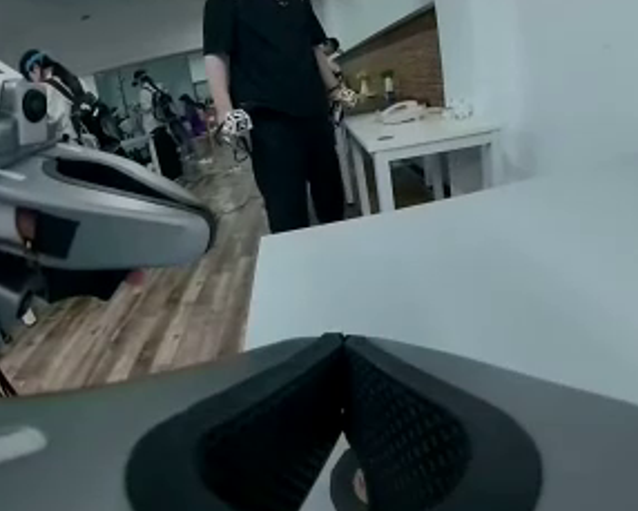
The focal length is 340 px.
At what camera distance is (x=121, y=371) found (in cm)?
143.1

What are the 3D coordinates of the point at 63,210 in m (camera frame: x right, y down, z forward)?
(-0.105, -0.013, 0.122)

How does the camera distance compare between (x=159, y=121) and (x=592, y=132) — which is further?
(x=159, y=121)

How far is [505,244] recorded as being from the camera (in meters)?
0.482

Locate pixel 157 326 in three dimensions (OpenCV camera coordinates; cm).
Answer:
(-82.3, 38.7, 170.0)

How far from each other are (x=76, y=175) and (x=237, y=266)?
6.619ft

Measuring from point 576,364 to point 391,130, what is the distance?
52.64 inches

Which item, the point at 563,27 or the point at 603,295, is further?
the point at 563,27

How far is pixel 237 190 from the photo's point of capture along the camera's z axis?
3633 millimetres

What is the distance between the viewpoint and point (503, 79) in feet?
4.187

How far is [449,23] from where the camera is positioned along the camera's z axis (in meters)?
1.358

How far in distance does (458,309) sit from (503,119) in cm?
139.6

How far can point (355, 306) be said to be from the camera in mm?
443

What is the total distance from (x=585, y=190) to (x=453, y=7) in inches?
51.13

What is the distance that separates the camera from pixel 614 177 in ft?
1.888

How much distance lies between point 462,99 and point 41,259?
5.836ft

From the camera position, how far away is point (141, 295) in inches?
77.90

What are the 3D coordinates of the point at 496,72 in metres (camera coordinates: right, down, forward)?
(0.820, -0.812, 1.264)

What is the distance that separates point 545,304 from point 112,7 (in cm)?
672.6

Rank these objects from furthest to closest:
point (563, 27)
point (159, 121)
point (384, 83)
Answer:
1. point (159, 121)
2. point (384, 83)
3. point (563, 27)

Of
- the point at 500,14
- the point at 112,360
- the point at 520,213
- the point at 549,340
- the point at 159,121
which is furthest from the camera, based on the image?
the point at 159,121

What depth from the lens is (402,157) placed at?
3.950 feet

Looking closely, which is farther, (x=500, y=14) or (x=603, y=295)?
(x=500, y=14)
